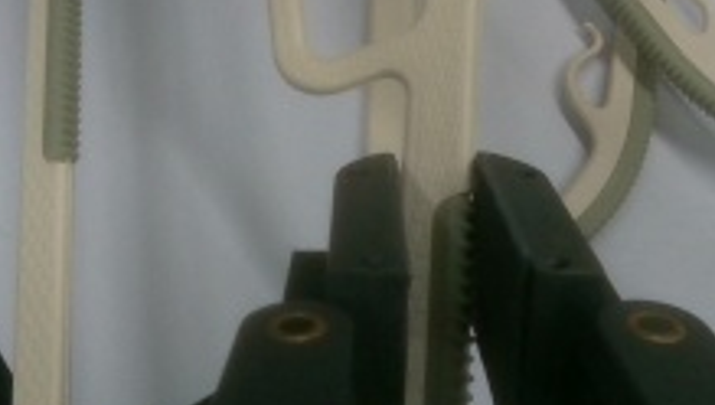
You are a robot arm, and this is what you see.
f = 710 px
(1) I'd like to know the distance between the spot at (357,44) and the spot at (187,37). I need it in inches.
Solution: 1.7 in.
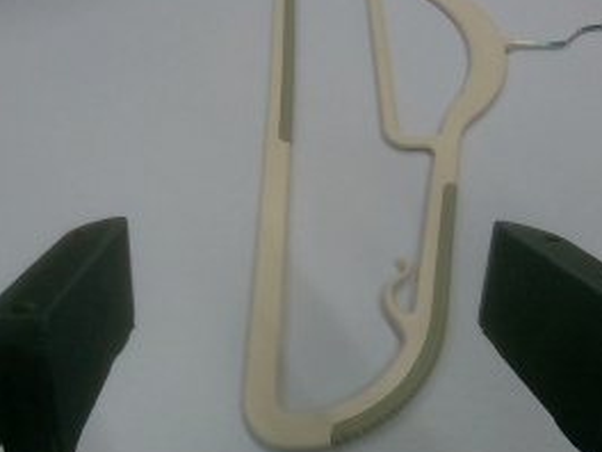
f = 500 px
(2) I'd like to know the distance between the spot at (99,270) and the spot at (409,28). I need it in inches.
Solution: 10.5 in.
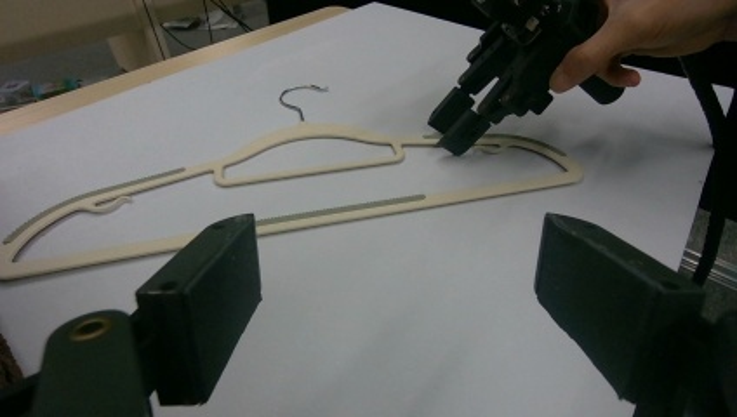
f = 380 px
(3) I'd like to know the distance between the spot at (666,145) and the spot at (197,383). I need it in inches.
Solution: 16.5 in.
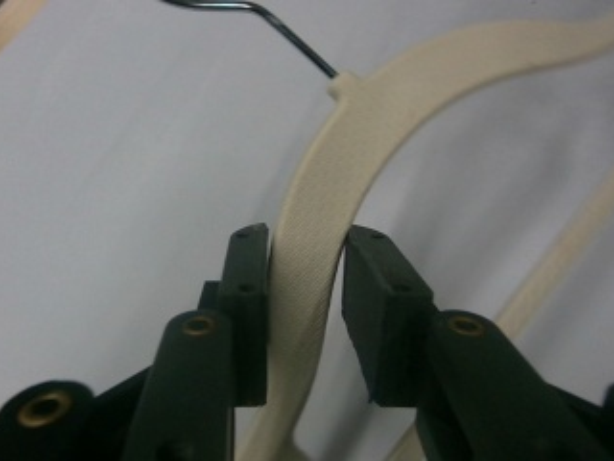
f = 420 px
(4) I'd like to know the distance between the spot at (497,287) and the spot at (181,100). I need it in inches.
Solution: 6.8 in.
